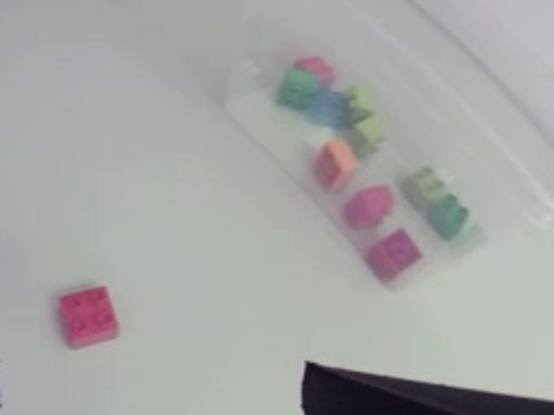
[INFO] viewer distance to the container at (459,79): 16.6 in.
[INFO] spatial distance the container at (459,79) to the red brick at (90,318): 14.4 in.
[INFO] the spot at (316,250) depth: 15.6 in.
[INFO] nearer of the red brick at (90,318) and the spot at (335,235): The red brick at (90,318).
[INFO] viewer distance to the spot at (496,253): 18.8 in.
